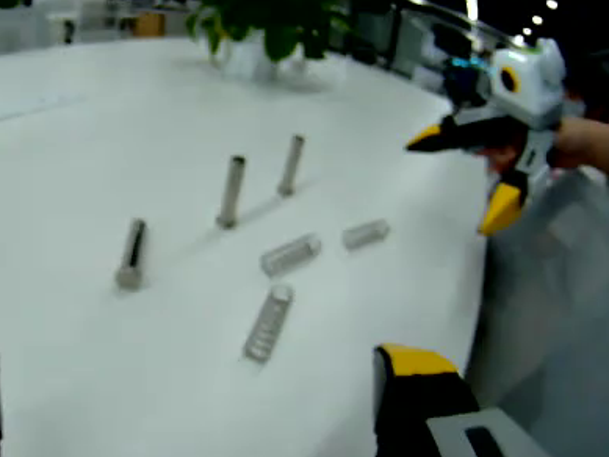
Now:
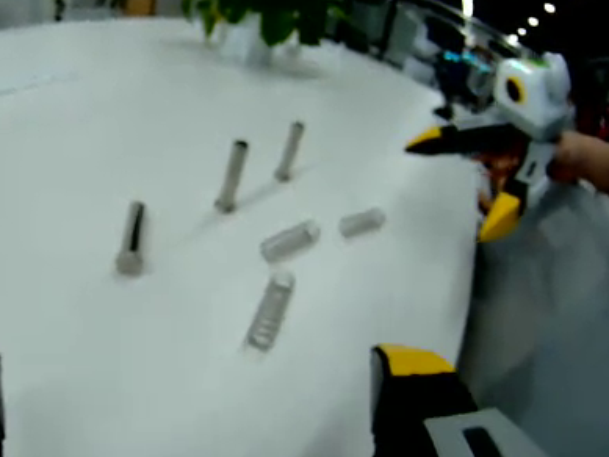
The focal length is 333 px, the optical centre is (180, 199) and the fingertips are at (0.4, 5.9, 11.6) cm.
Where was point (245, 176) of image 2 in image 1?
[244, 191]
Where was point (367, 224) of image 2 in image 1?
[371, 236]
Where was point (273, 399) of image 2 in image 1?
[270, 411]
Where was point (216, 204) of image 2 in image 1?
[217, 220]
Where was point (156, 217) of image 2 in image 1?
[157, 234]
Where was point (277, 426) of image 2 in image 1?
[275, 437]
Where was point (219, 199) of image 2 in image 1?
[220, 215]
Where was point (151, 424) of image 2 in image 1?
[146, 434]
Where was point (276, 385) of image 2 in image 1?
[274, 397]
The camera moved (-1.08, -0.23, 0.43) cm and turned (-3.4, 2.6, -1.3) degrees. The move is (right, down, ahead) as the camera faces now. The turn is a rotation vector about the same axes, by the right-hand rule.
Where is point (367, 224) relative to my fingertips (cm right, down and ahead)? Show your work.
In image 1: (371, 236)
Lens distortion: significant, but it mostly cancels in the depth
With the camera's turn undone = (371, 236) rotated by (3.4, -2.6, 1.3) degrees = (350, 219)
Parallax in x = 350 - 367 = -17 px
Pixels from centre = 350 - 180 = 170 px
Depth = (focal length × move right - pixels from centre × move ahead) / parallax = (333 × (-1.08) - 170 × 0.43) / (-17) = (-359.64 - 73.1) / (-17) = -432.74 / (-17) = 25.5 cm
Right of the camera ≈ 16.2 cm
Down from the camera ≈ 2.1 cm
From the fingertips = (right, down, depth) - fingertips = (16.2, 2.1, 25.5) - (0.4, 5.9, 11.6) = (15.8, -3.8, 13.9) cm
Between the fingers? no
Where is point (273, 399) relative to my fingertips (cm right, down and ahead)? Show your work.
In image 1: (270, 411)
Lens distortion: significant, but it mostly cancels in the depth
With the camera's turn undone = (270, 411) rotated by (3.4, -2.6, 1.3) degrees = (247, 384)
Parallax in x = 247 - 273 = -26 px
Pixels from centre = 247 - 180 = 67 px
Depth = (focal length × move right - pixels from centre × move ahead) / parallax = (333 × (-1.08) - 67 × 0.43) / (-26) = (-359.64 - 28.81) / (-26) = -388.45 / (-26) = 14.9 cm
Right of the camera ≈ 5.0 cm
Down from the camera ≈ 10.6 cm
From the fingertips = (right, down, depth) - fingertips = (5.0, 10.6, 14.9) - (0.4, 5.9, 11.6) = (4.6, 4.7, 3.3) cm
Between the fingers? no
